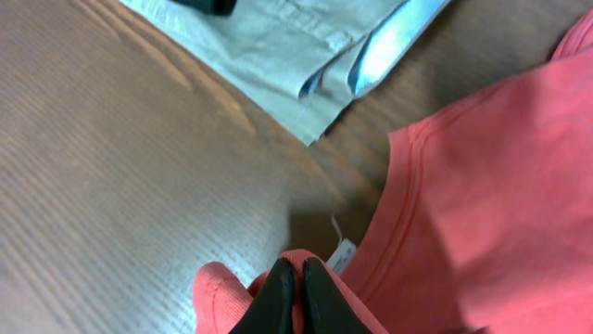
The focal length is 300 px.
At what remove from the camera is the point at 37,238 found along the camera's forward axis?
211 mm

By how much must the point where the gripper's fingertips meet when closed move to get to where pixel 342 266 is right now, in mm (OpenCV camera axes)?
(28, 29, 94)

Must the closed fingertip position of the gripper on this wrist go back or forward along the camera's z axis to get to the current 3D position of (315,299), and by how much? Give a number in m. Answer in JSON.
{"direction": "back", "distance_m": 0.028}

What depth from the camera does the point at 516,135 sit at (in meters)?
0.188

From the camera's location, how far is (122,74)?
0.742 feet

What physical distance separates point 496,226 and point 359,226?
8.2 cm

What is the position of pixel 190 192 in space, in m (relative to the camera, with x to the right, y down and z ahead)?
(-0.075, 0.017, 0.207)

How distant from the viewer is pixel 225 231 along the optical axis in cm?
20.1

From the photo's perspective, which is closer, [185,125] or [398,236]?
[398,236]

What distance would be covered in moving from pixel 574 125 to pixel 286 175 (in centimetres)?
18.3

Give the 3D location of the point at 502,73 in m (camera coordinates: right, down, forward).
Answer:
(0.138, -0.063, 0.202)

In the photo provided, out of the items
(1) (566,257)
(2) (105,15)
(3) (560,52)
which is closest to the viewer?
(1) (566,257)

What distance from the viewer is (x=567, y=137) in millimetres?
184

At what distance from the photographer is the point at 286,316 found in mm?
63

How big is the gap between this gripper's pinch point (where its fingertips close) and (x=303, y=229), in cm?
10.2

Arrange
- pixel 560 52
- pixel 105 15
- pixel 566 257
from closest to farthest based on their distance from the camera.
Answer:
pixel 566 257 → pixel 560 52 → pixel 105 15

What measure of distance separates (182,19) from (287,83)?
84 mm

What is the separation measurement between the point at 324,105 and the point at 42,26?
0.241m

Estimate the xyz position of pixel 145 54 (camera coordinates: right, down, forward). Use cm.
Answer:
(-11.6, -8.6, 22.7)

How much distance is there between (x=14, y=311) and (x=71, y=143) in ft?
0.395

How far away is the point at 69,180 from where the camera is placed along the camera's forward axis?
0.709ft

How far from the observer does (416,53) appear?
0.209 meters

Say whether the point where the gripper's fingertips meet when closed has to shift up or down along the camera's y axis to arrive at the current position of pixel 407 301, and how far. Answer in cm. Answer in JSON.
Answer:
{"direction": "down", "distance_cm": 4.6}

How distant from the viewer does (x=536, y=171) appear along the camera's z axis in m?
0.183

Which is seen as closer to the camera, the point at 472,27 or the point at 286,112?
the point at 286,112

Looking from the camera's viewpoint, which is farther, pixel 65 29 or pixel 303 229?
pixel 65 29
